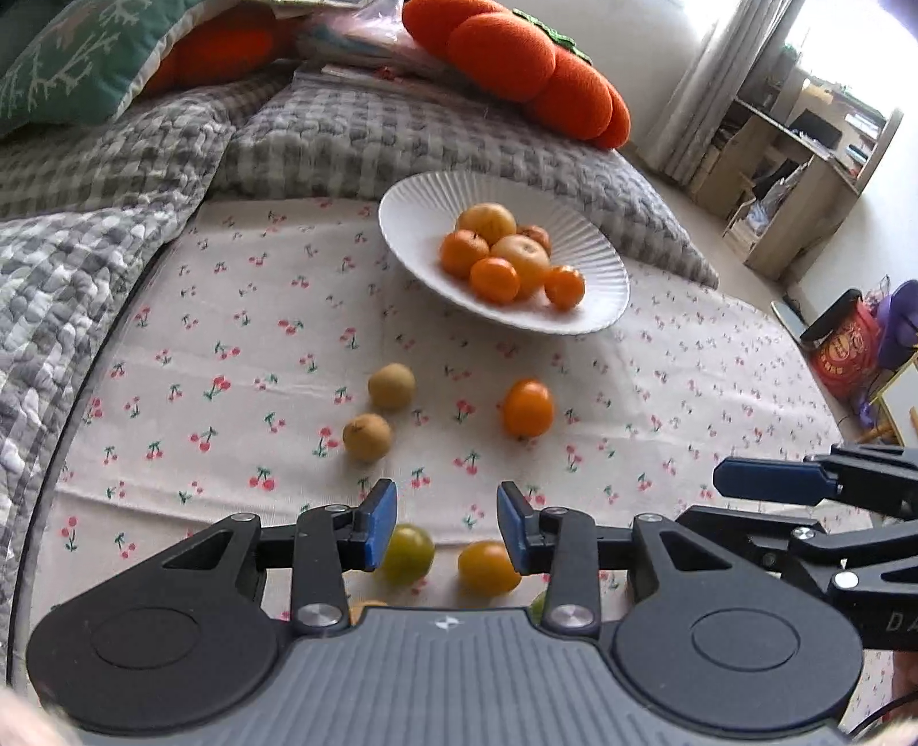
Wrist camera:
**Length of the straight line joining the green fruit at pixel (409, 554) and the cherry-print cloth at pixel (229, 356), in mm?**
My estimate is 166 millimetres.

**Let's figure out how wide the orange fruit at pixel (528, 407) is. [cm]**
It measures about 3.4 centimetres.

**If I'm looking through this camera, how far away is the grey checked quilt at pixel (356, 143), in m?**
It's 0.343 metres away.

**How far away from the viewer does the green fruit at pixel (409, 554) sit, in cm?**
Estimated at 18.4 centimetres.

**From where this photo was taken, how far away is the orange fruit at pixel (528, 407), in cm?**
It's roughly 25.1 centimetres from the lens.

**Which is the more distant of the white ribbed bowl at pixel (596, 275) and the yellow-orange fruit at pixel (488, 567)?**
It's the white ribbed bowl.

